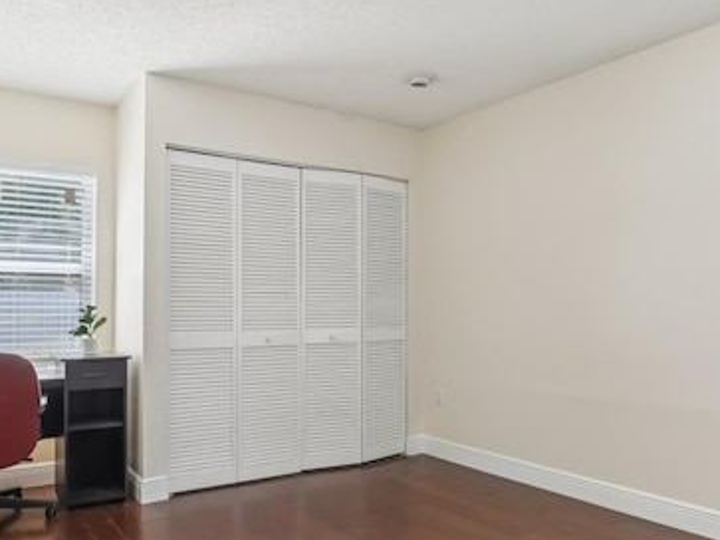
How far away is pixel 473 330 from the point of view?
174 inches

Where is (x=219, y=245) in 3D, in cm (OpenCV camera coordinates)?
(-90, -15, 391)

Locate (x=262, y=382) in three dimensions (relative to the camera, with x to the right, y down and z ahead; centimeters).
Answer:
(-65, 75, 403)

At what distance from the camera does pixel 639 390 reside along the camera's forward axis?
3409 mm

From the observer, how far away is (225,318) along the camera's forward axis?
3903mm

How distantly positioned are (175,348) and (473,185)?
7.69ft

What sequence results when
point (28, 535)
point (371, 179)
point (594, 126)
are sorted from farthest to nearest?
1. point (371, 179)
2. point (594, 126)
3. point (28, 535)

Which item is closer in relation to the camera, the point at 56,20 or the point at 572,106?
the point at 56,20

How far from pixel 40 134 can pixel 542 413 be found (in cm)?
369

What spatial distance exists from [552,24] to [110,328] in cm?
323

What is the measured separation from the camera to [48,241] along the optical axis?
3972mm

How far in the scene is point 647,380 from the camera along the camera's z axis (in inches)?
133

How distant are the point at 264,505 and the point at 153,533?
682 millimetres

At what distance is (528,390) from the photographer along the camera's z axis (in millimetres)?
3996

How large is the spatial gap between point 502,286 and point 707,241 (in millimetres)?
1308

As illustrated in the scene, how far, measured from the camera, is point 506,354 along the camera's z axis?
4156mm

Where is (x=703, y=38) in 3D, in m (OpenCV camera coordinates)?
(1.70, -1.14, 3.26)

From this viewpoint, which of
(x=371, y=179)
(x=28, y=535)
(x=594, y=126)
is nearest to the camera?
(x=28, y=535)

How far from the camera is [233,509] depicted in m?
3.39

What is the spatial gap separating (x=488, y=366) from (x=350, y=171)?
5.55ft

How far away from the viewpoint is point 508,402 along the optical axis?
13.5 ft

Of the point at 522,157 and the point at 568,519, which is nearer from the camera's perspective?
the point at 568,519
